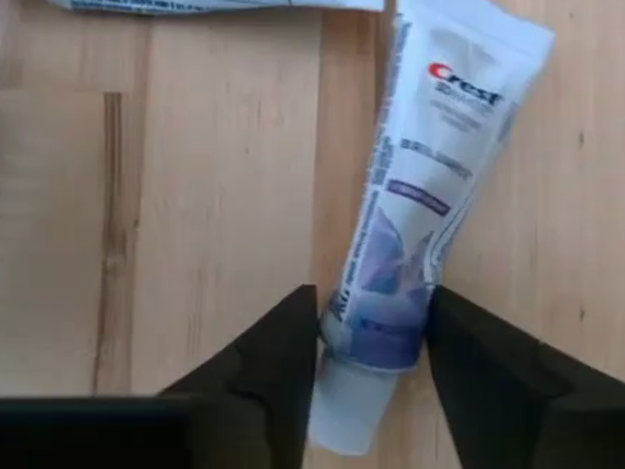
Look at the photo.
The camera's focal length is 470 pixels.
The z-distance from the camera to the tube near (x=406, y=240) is 9.1cm.
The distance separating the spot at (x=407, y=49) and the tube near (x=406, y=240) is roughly 3.8cm.
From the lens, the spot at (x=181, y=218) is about 11.5cm away.
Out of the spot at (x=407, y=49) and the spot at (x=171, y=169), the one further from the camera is the spot at (x=171, y=169).
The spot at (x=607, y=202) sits 10.6cm from the camera.
